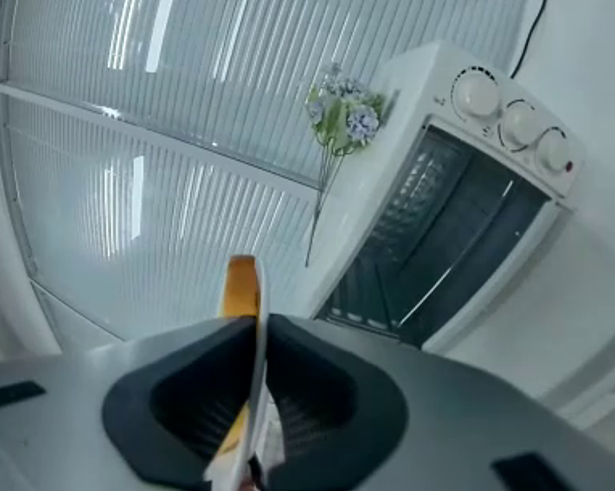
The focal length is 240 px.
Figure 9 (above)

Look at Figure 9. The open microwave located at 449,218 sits 46 centimetres from the camera.
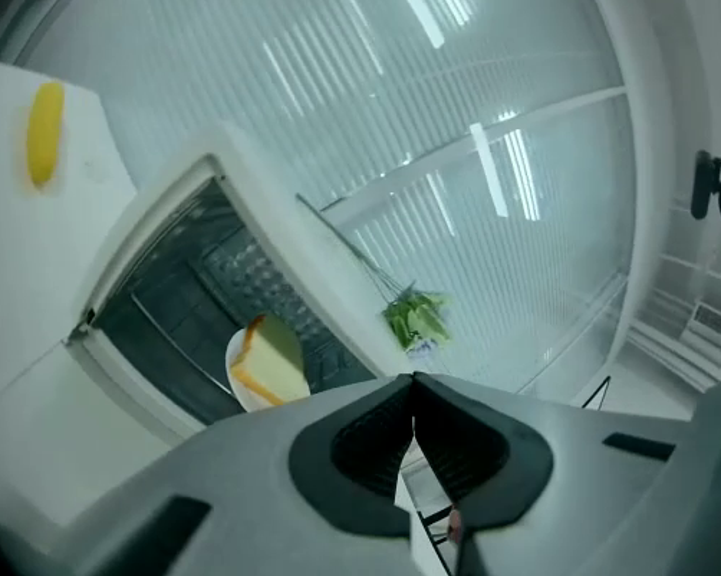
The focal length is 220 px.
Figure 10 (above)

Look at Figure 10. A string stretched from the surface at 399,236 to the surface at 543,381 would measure 122 centimetres.
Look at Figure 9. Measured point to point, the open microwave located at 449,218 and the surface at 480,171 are 11 centimetres apart.
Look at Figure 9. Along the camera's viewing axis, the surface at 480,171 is 40 centimetres out.
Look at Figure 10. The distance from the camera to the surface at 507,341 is 67 centimetres.
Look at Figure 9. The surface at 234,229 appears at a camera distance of 63 centimetres.
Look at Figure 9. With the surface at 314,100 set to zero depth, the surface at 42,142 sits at 18 centimetres.
